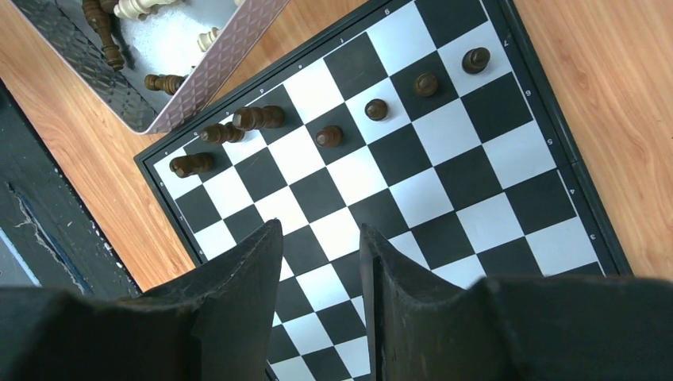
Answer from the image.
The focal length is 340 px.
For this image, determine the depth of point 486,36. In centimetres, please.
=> approximately 21.8 centimetres
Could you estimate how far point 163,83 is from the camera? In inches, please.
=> approximately 11.0 inches
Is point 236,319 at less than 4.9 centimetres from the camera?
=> no
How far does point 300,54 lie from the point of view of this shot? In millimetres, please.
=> approximately 248 millimetres
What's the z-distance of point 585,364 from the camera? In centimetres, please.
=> approximately 2.9 centimetres
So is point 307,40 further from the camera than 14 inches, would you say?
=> no
